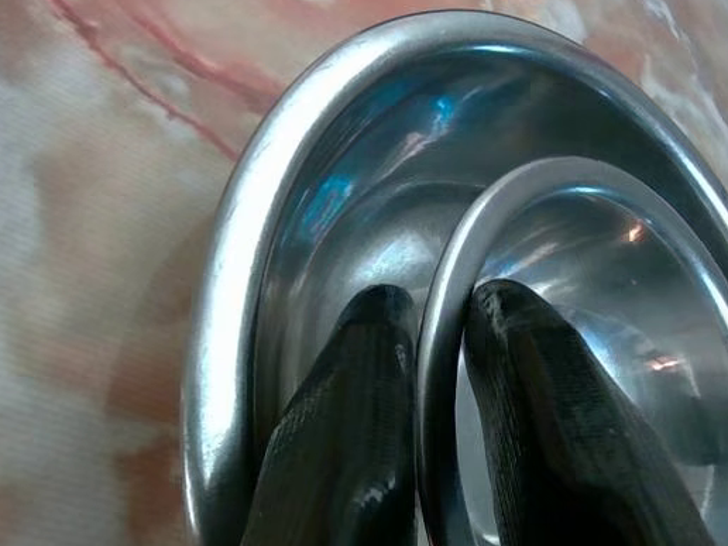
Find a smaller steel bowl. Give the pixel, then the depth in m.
column 621, row 350, 0.16 m
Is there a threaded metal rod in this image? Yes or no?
no
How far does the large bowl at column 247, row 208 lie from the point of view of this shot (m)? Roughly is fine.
Roughly 0.10 m.
